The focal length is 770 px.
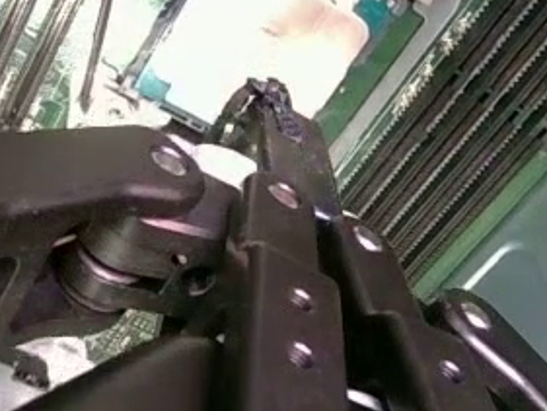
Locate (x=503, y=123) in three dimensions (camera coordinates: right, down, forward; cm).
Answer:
(6.1, -2.2, 21.2)

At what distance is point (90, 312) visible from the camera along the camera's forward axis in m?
0.110

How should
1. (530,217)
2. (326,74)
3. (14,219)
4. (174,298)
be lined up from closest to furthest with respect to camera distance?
(14,219) < (174,298) < (326,74) < (530,217)

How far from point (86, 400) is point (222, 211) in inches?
2.08

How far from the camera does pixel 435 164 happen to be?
0.722ft

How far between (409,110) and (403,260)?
0.049 meters

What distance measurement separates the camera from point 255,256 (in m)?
0.099

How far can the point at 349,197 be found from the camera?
22.5 centimetres

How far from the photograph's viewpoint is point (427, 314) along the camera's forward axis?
0.125 m

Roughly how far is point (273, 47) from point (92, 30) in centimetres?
4.7

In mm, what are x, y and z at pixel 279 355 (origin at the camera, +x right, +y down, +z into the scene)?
(1, 16, 82)

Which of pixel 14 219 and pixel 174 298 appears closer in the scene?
pixel 14 219

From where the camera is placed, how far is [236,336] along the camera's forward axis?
0.277 feet

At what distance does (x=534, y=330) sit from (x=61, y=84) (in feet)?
0.462

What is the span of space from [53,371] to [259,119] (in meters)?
0.147

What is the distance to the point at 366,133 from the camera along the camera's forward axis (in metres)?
0.215

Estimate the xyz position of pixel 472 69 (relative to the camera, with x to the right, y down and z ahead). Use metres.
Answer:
(0.051, -0.035, 0.204)

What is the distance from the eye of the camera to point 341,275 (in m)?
0.119

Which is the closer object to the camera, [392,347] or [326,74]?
[392,347]

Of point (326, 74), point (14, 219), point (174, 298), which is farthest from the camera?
point (326, 74)

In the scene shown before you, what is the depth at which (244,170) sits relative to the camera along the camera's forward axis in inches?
5.70

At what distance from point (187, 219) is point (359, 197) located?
0.120m
